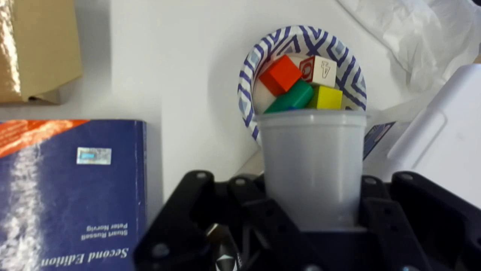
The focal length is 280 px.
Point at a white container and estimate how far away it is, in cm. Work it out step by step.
Location: (311, 137)
Endpoints: (265, 170), (362, 170)
Span in pixels = 362 - 265 = 97 px
Physical span ≈ 4.2 cm
Depth = focal length · physical span / span in pixels = 280 · 4.2 / 97 = 12.1 cm
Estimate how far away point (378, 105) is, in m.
0.367
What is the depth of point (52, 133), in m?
0.218
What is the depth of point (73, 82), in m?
0.267
